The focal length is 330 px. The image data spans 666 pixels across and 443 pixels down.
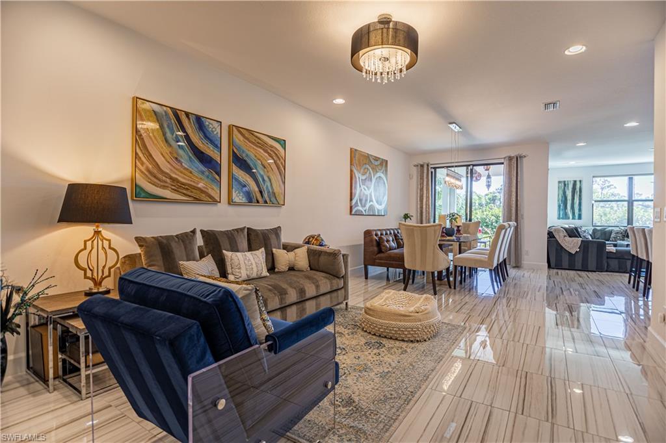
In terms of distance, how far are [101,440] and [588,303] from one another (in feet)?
16.7

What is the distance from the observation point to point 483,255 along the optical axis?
204 inches

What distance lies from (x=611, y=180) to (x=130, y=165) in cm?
1203

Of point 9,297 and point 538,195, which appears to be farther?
point 538,195

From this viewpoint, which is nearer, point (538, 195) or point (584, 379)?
point (584, 379)

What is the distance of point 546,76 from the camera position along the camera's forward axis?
12.0 ft

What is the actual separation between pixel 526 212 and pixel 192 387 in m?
7.81

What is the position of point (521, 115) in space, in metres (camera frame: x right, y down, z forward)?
(2.91, -1.64, 5.07)

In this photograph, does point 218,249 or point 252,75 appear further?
point 252,75

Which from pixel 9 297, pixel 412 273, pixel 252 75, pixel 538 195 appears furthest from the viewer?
pixel 538 195

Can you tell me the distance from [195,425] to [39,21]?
2949mm

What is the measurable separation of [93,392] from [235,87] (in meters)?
3.16

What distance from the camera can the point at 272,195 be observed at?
4.24 m

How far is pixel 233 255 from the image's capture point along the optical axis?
10.2 ft

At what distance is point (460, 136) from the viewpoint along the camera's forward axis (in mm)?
6449

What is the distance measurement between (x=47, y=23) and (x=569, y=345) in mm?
4802

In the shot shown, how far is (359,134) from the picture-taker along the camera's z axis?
629 centimetres

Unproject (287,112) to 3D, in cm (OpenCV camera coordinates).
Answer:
(-62, -151, 454)

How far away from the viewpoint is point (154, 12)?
2.59 meters

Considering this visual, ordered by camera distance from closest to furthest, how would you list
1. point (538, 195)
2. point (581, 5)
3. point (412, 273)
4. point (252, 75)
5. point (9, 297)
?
1. point (9, 297)
2. point (581, 5)
3. point (252, 75)
4. point (412, 273)
5. point (538, 195)

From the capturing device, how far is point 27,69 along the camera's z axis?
228 cm

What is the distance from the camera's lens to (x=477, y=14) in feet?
8.39

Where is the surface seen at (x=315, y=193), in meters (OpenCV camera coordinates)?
(-0.27, -0.44, 5.09)
